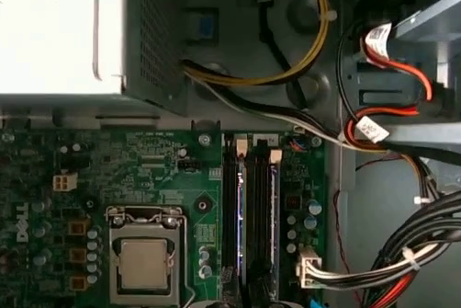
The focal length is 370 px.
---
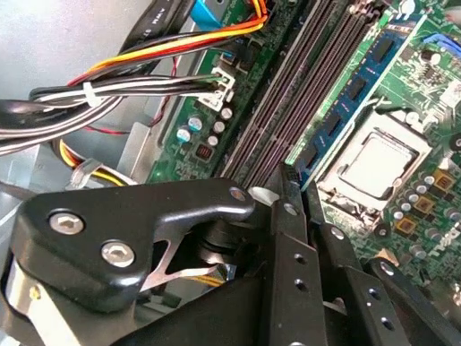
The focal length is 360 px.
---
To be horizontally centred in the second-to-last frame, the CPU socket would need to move right.
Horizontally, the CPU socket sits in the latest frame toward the right.
